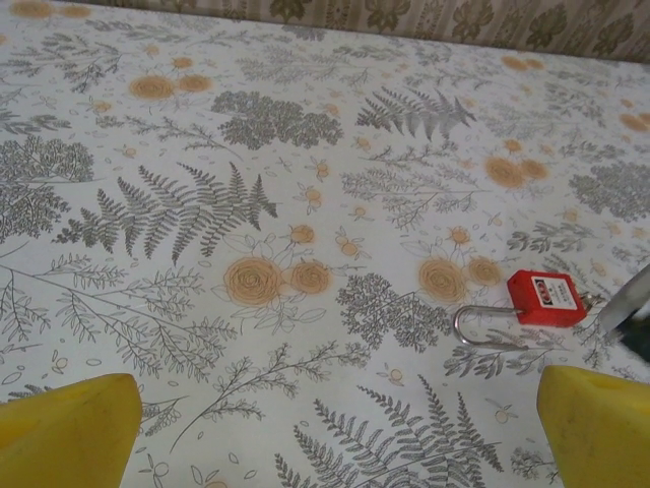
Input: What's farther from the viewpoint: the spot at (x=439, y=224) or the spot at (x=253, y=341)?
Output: spot at (x=439, y=224)
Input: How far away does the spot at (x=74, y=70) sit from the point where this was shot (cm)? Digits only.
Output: 37.8
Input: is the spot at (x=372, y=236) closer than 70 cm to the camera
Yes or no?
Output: yes
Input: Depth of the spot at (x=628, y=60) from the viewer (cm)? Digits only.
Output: 72.1
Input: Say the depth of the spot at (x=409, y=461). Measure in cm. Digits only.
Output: 23.0
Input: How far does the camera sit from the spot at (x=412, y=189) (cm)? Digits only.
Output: 37.1
